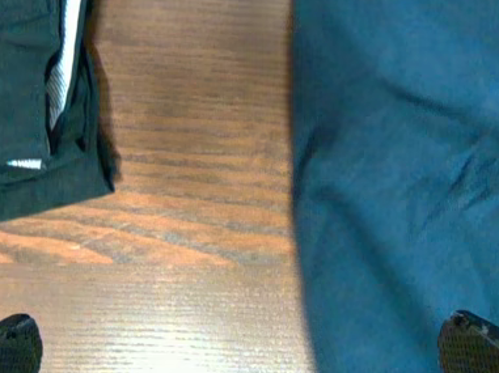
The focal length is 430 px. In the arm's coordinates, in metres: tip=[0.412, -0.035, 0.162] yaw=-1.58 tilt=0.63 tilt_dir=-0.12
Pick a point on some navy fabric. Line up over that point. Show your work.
Navy fabric: at (476, 53)
Going straight down, the gripper lands at: (217, 284)
Error right in the image ≈ 0.174 m
Error up in the image ≈ 0.157 m
Image right, in the arm's axes = (cos(yaw), sin(yaw)) = (cos(-1.58), sin(-1.58)) = (-0.009, -1.000)
Image up, in the arm's axes = (-sin(yaw), cos(yaw)) = (1.000, -0.009)
Move = error right * image right + error up * image up = 0.174 * (-0.009, -1.000) + 0.157 * (1.000, -0.009) = (0.155, -0.175) m
Target = tip + move = (0.412, -0.035) + (0.155, -0.175) = (0.567, -0.210) m
Length of the move = sqrt(0.155^2 + (-0.175)^2) = 0.234 m
Lined up already (within 0.02 m)? 0.234 >= 0.02, so no
